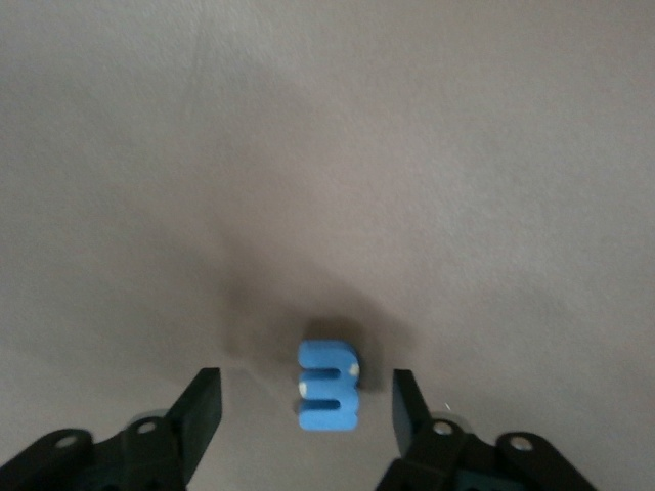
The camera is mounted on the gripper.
Say whether the spot at [514, 171] is located less than 8.4 centimeters from the camera that shot this. Answer yes or no. Answer: no
distance from camera to the spot at [184, 217]? Answer in a sentence. Answer: The camera is 15.0 centimeters from the spot at [184, 217].
Is it more than 26 centimeters from the camera to the spot at [216, 459]? Answer yes or no. Answer: no
Tell me the distance from the camera to the spot at [603, 134]. Tell me briefly. Answer: About 14.6 centimeters from the camera.
In the actual world, the spot at [149, 371] is how far from the spot at [184, 217]? Tell me briefly. Answer: Somewhere around 6.7 centimeters.
Now find how far the spot at [478, 317] is from the spot at [603, 134]. Tell me briefly. Answer: Estimated: 8.3 centimeters.
camera to the spot at [478, 317] distance pls
Tell me briefly. Answer: Maybe 16.0 centimeters.
